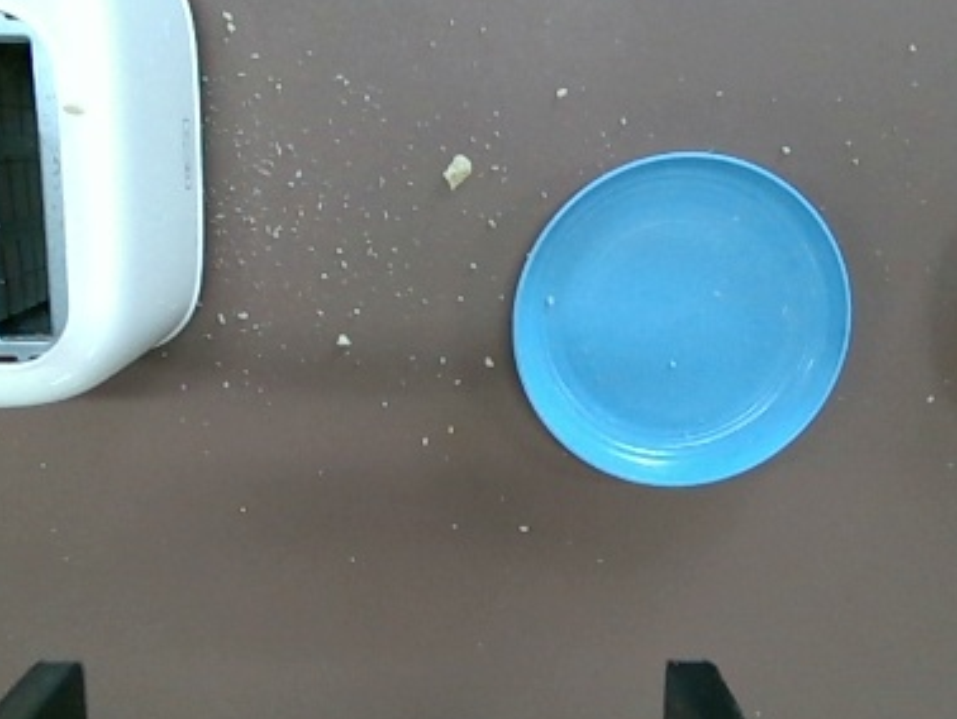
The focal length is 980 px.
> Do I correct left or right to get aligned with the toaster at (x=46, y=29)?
left
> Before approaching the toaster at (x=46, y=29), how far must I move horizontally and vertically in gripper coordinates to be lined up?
It's 0.154 meters to the left and 0.158 meters up in the gripper's frame.
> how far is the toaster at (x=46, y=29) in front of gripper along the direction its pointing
0.255 meters in the pointing direction.
